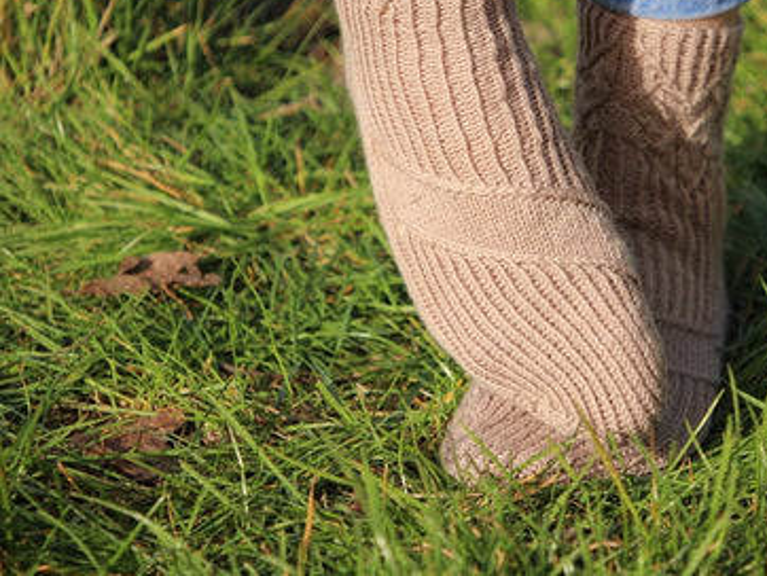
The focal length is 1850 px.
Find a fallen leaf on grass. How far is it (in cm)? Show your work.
Position in the image: (153, 274)
Edge pixels: (79, 291), (215, 274)
Span in pixels = sqrt((215 - 79)**2 + (291 - 274)**2) = 137 px
Physical span ~ 9.0 cm
Depth = focal length * physical span / span in pixels = 1850 * 9.0 / 137 = 121.5 cm
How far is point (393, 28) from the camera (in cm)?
101.0
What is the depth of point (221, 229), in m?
1.261
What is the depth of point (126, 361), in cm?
115.1
